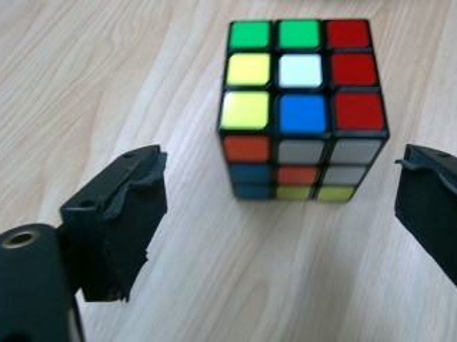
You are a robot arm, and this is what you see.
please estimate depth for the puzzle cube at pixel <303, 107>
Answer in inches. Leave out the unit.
4.0
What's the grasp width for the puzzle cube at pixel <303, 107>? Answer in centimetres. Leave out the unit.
5.3
